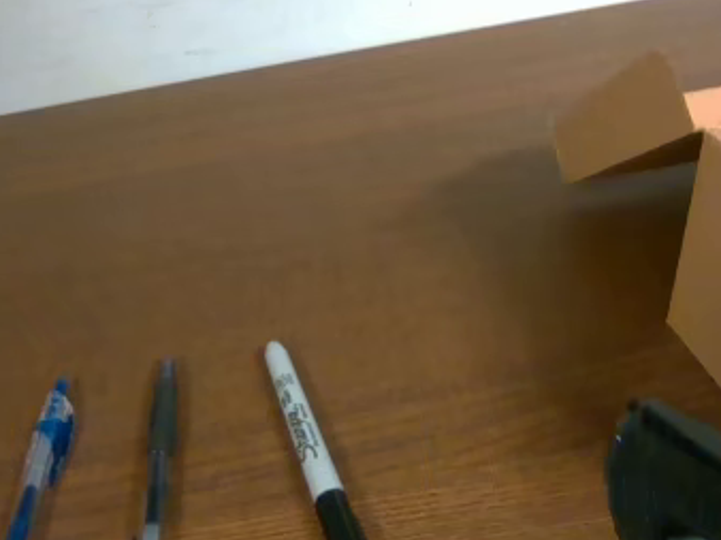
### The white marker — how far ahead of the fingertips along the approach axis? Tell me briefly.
Approx. 9.8 cm.

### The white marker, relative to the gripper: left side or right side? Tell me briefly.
Right, judging by the image.

